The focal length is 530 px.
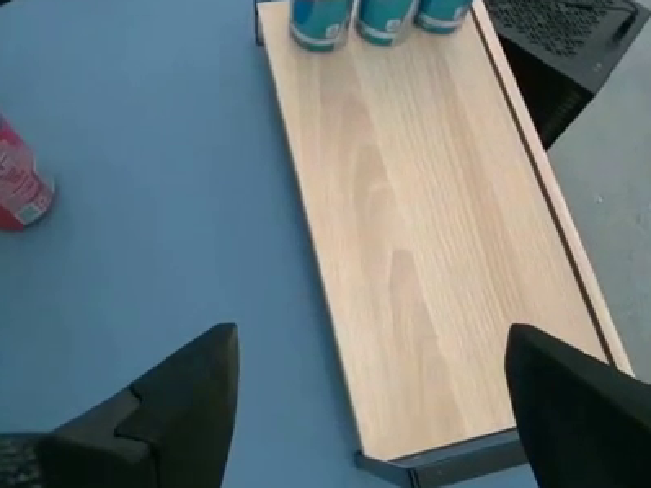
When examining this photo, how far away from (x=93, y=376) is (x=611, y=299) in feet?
4.397

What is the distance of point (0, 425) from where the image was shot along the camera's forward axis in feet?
1.238

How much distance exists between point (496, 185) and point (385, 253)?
0.373ft

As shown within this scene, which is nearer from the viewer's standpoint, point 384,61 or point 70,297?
point 70,297

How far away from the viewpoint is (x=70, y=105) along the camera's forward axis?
47.7 centimetres

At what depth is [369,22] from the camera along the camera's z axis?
1.498 feet

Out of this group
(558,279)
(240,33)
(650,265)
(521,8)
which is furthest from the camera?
(650,265)

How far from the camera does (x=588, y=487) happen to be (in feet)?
0.251

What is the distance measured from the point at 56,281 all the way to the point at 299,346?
200 millimetres

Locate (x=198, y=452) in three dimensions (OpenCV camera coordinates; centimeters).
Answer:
(-1.8, 3.0, 7.6)

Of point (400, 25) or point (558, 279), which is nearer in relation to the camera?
point (558, 279)

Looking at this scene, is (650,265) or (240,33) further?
(650,265)

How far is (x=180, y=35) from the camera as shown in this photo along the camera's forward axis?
51.5 cm

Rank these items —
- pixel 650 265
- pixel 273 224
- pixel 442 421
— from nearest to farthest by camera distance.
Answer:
pixel 442 421 → pixel 273 224 → pixel 650 265

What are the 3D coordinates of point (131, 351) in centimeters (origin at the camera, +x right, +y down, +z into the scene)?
(-14.9, 8.3, 40.4)

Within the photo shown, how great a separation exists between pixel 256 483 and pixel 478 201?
0.276 m

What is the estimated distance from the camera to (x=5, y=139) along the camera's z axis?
1.187ft

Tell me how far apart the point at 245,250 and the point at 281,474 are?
177 mm

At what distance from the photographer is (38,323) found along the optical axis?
0.405m

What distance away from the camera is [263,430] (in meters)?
0.392

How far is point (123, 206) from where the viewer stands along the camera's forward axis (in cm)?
44.7

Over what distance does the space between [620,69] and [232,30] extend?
1573 millimetres

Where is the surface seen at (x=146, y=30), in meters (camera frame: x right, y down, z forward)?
(-0.173, -0.205, 0.513)
